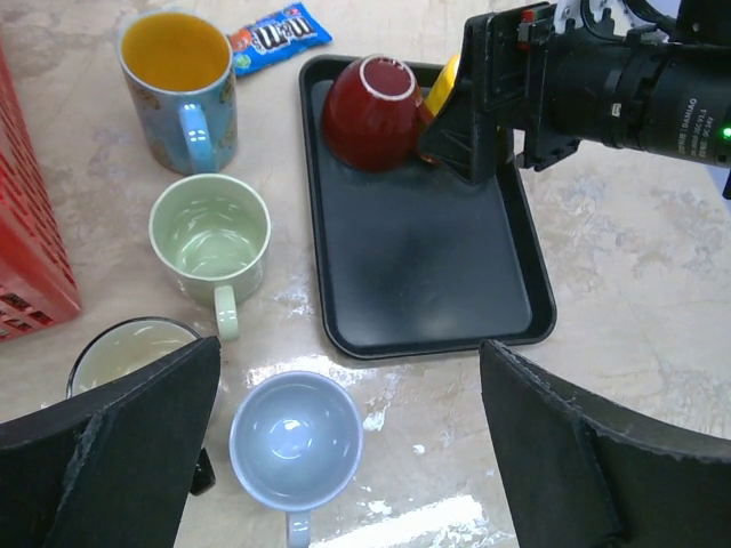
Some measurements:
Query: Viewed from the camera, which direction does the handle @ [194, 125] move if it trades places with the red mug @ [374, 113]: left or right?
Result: right
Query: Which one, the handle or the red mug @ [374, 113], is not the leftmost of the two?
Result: the red mug
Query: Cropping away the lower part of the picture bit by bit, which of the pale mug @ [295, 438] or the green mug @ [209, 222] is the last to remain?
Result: the green mug
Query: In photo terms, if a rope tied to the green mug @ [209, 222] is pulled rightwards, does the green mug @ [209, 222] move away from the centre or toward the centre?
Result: toward the centre
